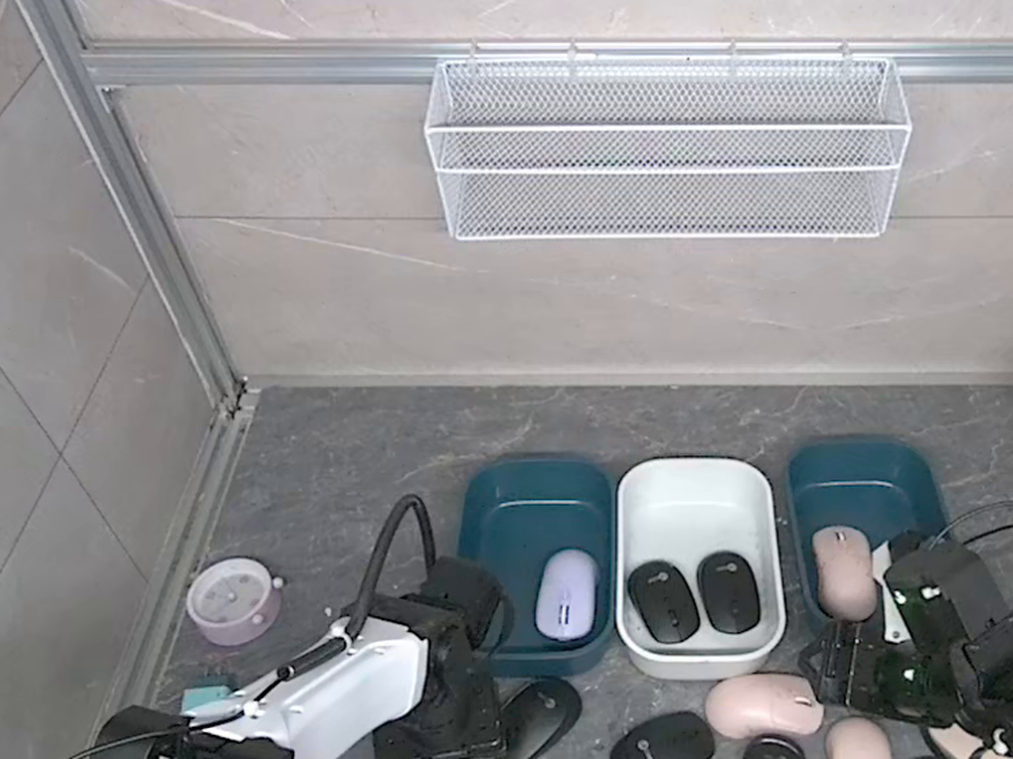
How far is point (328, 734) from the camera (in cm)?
55.4
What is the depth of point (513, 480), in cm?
106.1
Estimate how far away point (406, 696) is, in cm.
64.3
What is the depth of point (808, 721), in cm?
92.8
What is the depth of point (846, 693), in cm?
74.0
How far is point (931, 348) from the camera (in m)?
1.246
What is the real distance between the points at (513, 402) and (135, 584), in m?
0.469
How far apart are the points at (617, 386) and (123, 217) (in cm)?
57.4
